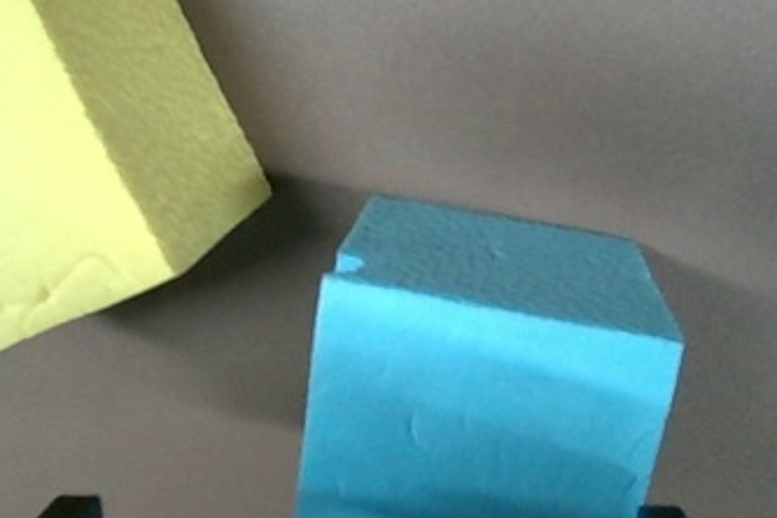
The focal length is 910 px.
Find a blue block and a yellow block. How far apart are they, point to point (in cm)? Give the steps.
Blue block: at (495, 362), depth ≈ 14.7 cm
Yellow block: at (12, 152), depth ≈ 14.7 cm
Offset in the image plane ≈ 8.6 cm
Depth offset = 14.7 − 14.7 = 0.0 cm
Total distance = √(offset in the image plane² + depth offset²) = √(8.6² + 0.0²) = 8.6 cm
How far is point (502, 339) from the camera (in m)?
0.146
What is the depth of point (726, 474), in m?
0.213
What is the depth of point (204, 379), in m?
0.220
